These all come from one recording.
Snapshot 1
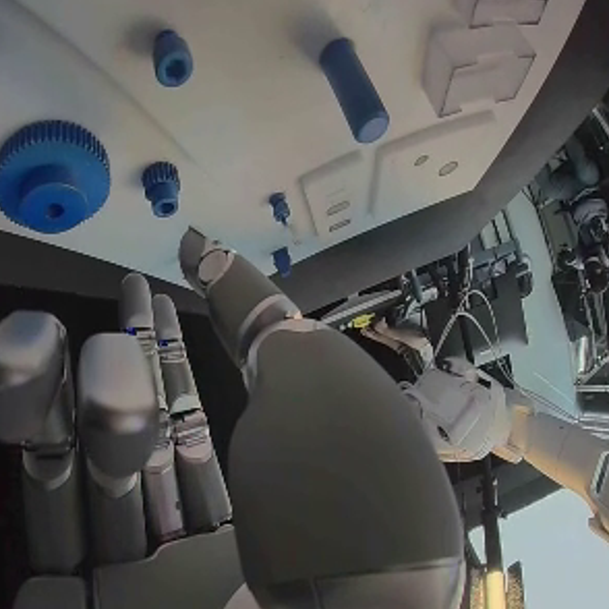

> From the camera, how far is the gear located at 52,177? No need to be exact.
9 cm
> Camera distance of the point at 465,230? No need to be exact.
53 cm
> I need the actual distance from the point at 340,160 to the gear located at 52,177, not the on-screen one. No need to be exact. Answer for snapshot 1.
19 cm
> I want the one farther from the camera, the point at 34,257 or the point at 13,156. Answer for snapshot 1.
The point at 34,257
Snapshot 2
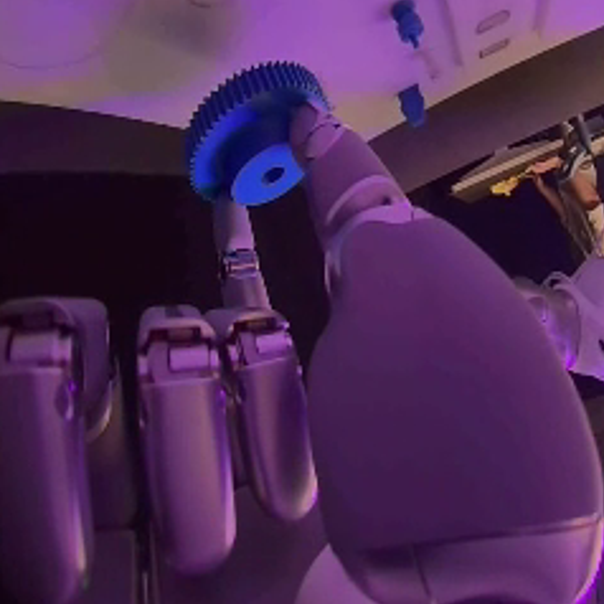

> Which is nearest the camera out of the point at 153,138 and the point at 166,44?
The point at 166,44
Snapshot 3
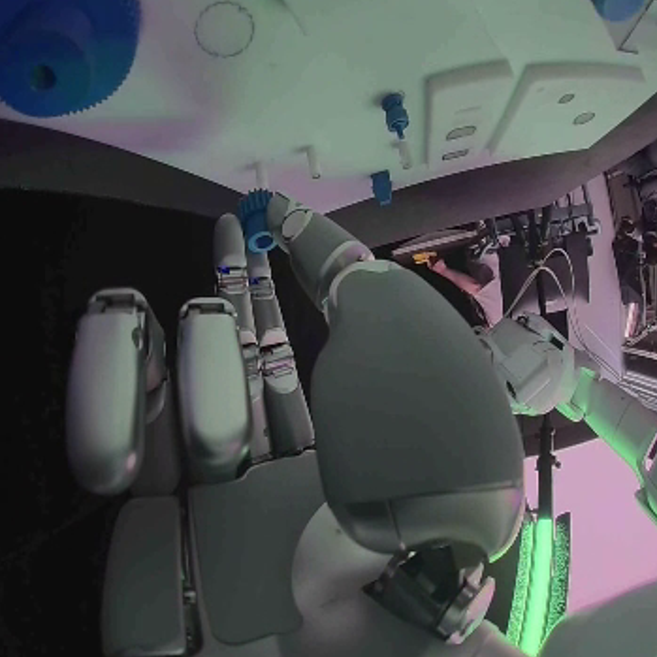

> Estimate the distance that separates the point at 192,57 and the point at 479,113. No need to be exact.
17 cm
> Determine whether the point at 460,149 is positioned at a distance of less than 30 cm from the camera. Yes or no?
Yes
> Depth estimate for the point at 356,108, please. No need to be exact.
13 cm
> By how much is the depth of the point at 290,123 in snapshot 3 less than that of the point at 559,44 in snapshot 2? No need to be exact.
8 cm
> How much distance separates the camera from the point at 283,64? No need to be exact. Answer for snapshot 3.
9 cm
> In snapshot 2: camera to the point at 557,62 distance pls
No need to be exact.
25 cm
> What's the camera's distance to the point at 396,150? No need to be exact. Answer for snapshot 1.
21 cm
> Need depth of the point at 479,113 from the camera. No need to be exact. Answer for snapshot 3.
13 cm
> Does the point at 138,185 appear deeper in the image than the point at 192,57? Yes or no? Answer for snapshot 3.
Yes
